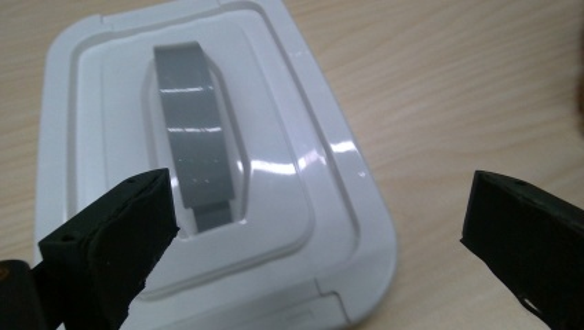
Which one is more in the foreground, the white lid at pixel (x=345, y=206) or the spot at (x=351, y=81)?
The white lid at pixel (x=345, y=206).

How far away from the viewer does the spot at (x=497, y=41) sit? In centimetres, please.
21.4 centimetres.

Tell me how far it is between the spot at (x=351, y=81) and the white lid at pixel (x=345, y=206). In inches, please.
3.6 inches.

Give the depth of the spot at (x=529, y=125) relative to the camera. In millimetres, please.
183 millimetres.

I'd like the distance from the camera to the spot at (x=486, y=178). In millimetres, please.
76 millimetres.

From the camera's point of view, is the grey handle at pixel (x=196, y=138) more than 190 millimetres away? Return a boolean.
False

